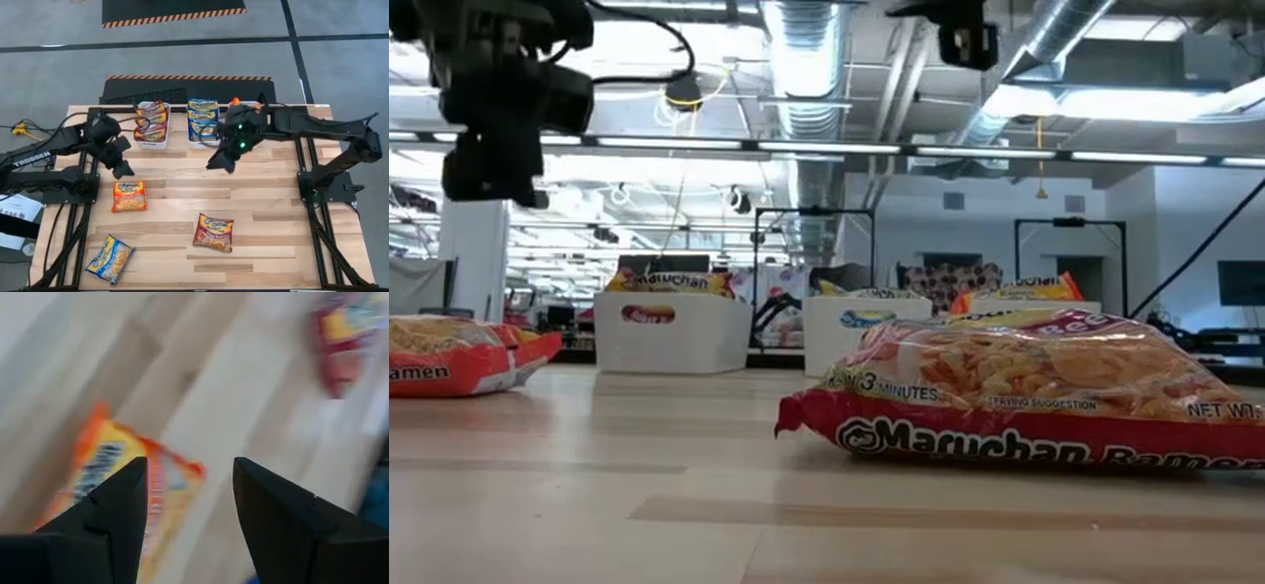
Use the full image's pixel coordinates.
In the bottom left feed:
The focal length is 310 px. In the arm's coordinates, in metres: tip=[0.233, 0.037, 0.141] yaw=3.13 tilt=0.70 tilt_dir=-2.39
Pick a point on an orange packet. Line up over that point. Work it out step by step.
Orange packet: at (111, 463)
Where the gripper would land: (92, 465)
Error right in the picture ≈ 0.013 m
Error up in the picture ≈ 0.000 m
Picture right, in the arm's axes = (cos(yaw), sin(yaw)) = (cos(3.13), sin(3.13)) = (-1.000, 0.012)
Picture up, in the arm's axes = (-sin(yaw), cos(yaw)) = (-0.012, -1.000)
Move = error right · picture right + error up · picture up = 0.013 · (-1.000, 0.012) + 0.000 · (-0.012, -1.000) = (-0.013, 0.000) m
Target = tip + move = (0.233, 0.037) + (-0.013, 0.000) = (0.220, 0.037) m
Length of the move = √((-0.013)² + 0.000²) = 0.013 m
Lined up before moving (within 0.02 m)? 0.013 < 0.02, so yes
